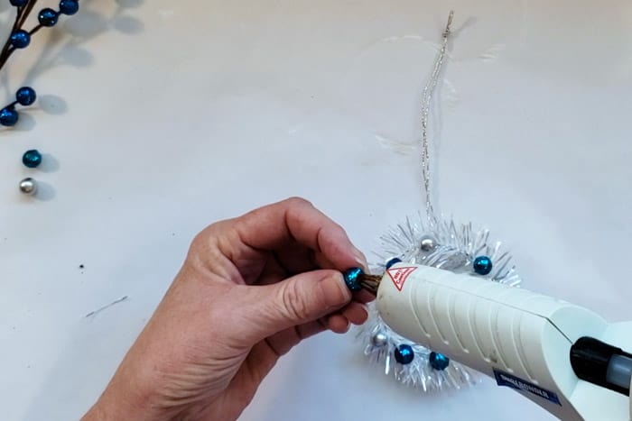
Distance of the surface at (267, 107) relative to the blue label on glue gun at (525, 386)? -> About 28.7 cm.
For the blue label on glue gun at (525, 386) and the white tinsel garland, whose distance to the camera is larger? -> The white tinsel garland.
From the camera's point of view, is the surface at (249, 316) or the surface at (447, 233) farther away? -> The surface at (447, 233).
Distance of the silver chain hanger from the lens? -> About 70.9 cm.
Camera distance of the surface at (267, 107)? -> About 71.9 cm.
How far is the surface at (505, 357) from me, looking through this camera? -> About 50.6 cm.
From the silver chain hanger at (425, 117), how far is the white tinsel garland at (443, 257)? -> About 9.8 cm.
